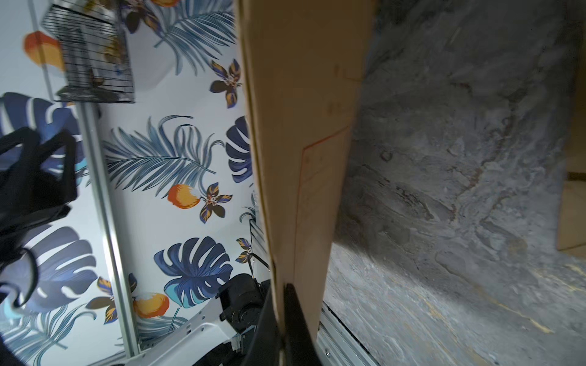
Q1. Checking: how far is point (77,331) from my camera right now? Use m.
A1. 0.539 meters

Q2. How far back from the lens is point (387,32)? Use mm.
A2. 201 millimeters

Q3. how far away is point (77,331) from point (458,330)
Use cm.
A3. 82.3 centimeters

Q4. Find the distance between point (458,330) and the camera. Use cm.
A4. 17.5 centimeters

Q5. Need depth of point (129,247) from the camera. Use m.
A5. 0.571 meters

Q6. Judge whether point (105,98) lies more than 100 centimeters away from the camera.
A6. no

